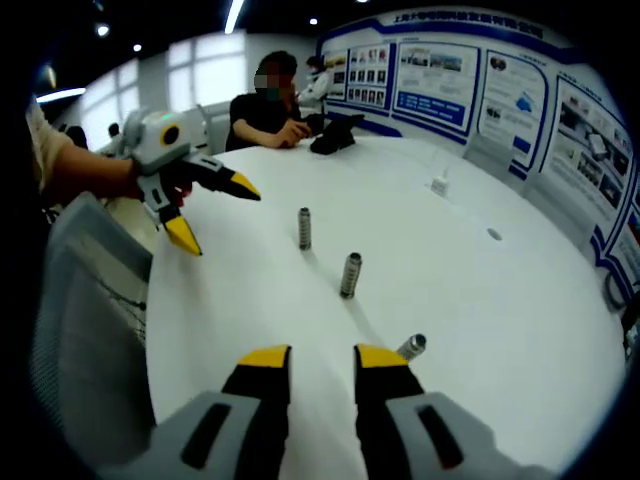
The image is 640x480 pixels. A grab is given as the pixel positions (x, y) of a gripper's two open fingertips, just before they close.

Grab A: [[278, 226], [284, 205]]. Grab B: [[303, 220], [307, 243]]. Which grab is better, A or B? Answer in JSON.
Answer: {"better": "B", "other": "misses"}

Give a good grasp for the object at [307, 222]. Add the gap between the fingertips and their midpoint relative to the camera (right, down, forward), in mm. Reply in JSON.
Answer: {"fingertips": [[295, 224], [313, 239]], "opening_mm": 38, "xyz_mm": [-24, -19, 259]}

